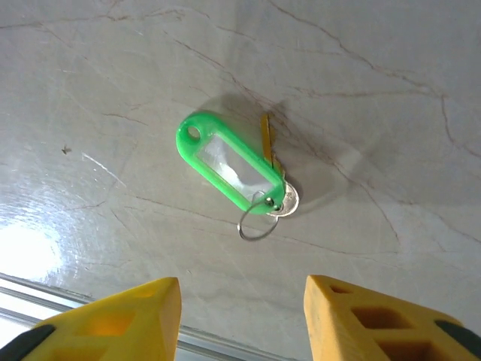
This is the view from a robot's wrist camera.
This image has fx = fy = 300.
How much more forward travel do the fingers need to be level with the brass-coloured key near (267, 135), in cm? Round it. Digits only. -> 3
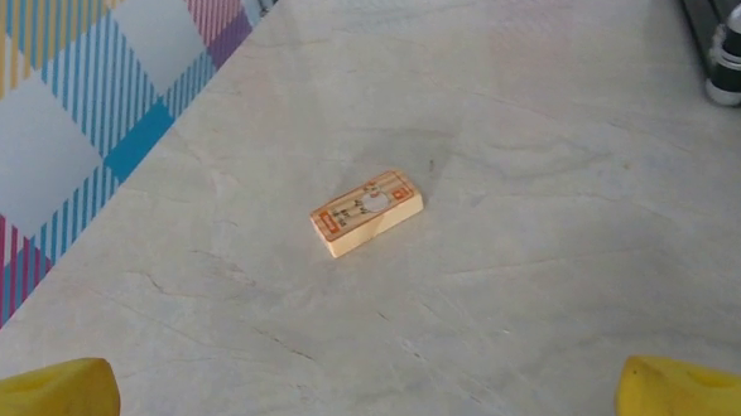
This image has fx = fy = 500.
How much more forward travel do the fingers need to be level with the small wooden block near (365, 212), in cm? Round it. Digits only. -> 18
